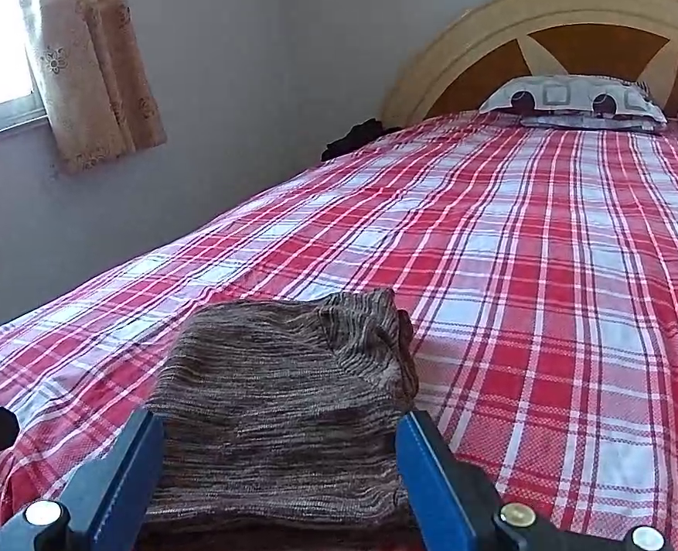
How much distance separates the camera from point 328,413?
Point 328,413 sits about 0.30 m away.
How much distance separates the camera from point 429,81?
Point 429,81 sits about 1.91 m away.
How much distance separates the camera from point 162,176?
Point 162,176 sits about 1.64 m away.
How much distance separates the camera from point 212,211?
Point 212,211 sits about 1.86 m away.
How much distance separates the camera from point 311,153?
Point 311,153 sits about 2.37 m away.
